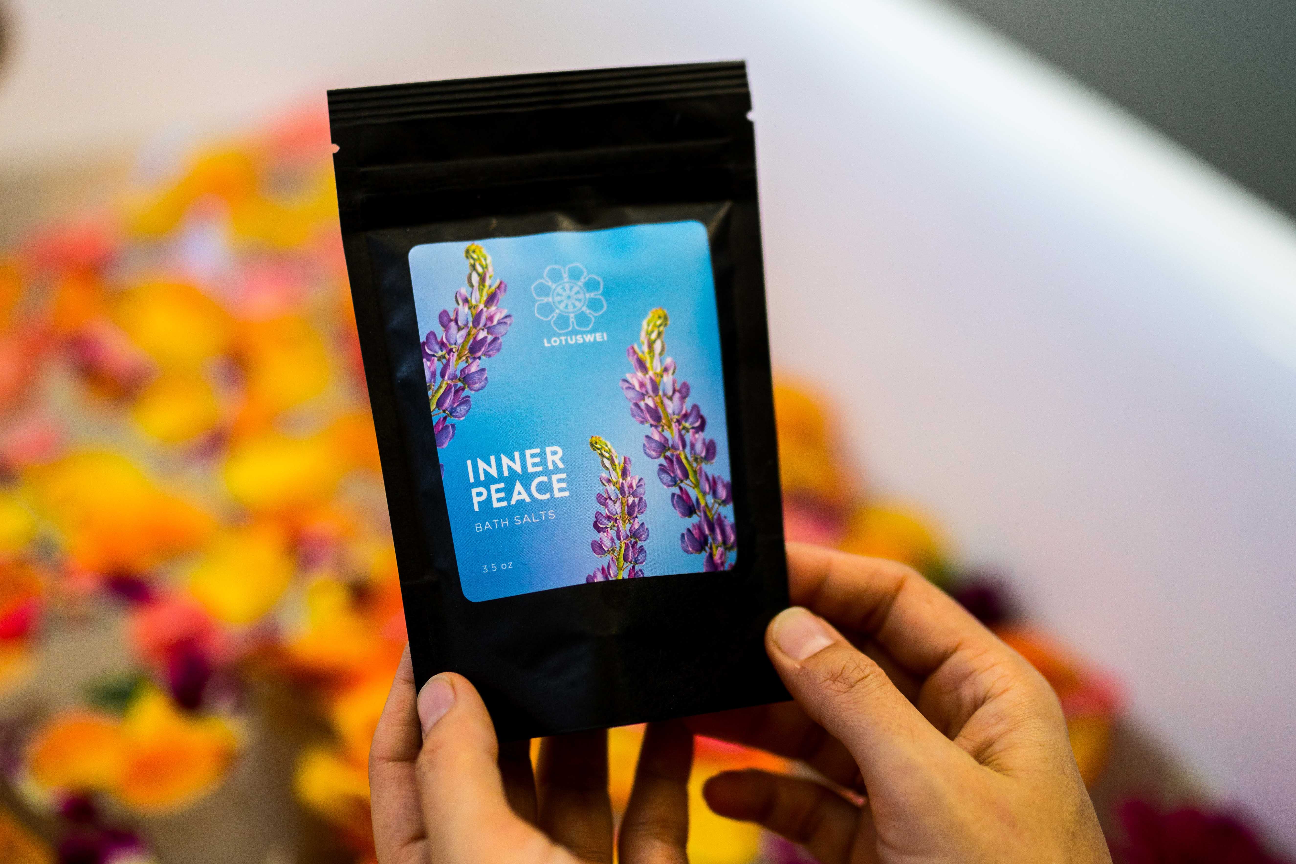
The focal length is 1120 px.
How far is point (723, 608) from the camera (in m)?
0.273
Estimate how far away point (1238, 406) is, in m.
0.364
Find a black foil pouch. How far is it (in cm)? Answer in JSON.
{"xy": [573, 384], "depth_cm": 26.4}
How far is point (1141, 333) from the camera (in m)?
0.382
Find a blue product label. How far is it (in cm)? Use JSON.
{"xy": [578, 406], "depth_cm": 26.4}
